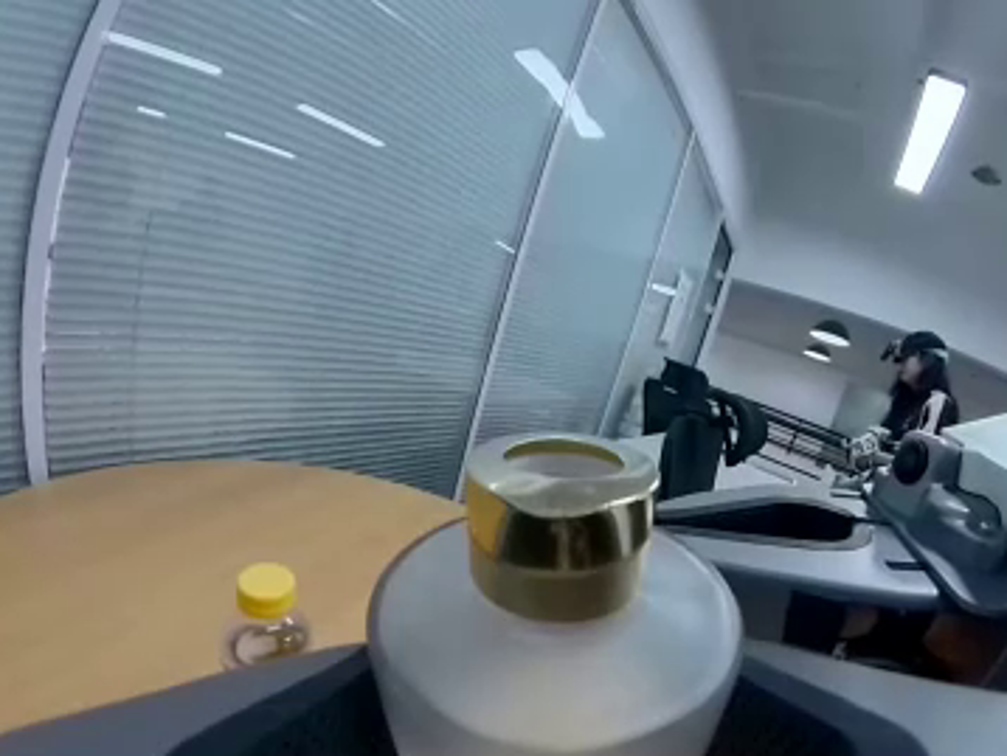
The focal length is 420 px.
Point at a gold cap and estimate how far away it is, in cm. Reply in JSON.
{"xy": [561, 507], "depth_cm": 6.2}
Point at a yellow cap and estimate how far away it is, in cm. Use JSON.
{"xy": [265, 585], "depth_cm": 24.3}
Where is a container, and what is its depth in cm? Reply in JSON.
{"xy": [555, 650], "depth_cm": 7.0}
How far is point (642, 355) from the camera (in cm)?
250.6
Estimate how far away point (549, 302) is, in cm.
146.5
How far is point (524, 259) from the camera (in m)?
1.262
